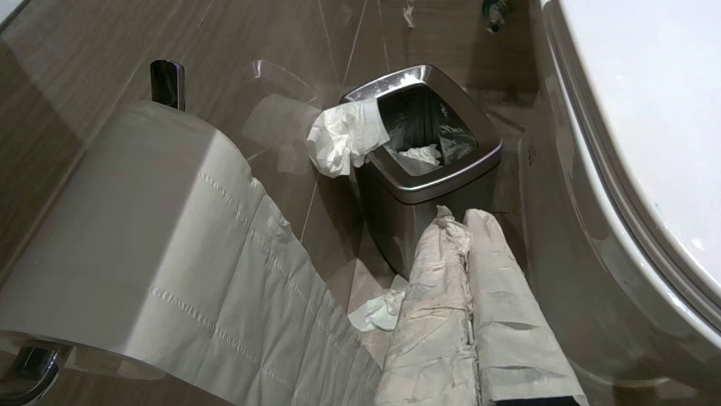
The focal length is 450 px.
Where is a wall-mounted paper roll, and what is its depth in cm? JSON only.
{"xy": [165, 278], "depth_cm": 16.3}
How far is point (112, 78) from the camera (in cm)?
24.1
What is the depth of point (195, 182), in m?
0.180
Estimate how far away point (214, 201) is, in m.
0.188
